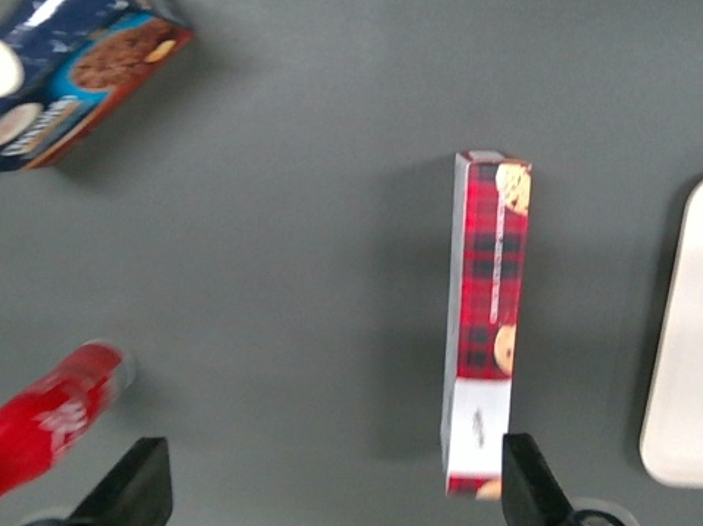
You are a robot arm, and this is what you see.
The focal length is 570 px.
To grasp the red soda bottle, the jaws have to slide left.
The box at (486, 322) lies ahead of the gripper tips, along the gripper axis, by 19.7 centimeters.
The forward offset of the red soda bottle from the gripper's fingertips along the gripper's pointing direction is 16.2 centimeters.
Relative to the end effector, the box falls on the right.
